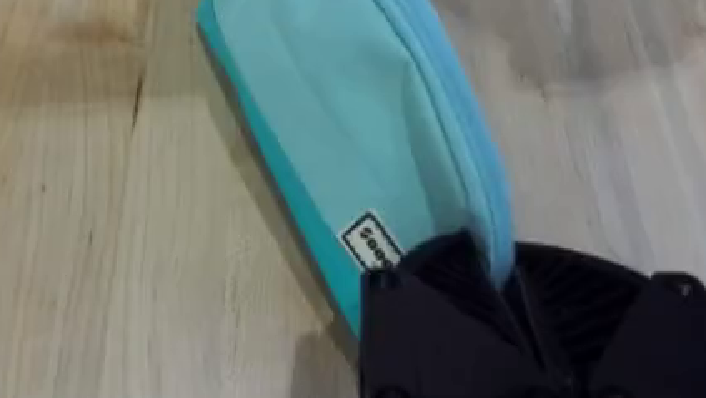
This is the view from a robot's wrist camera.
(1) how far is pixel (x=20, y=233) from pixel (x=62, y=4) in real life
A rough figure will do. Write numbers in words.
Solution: twelve centimetres
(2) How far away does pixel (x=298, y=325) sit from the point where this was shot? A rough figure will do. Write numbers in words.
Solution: twenty-five centimetres
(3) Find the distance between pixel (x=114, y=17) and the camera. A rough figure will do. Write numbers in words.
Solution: thirty centimetres
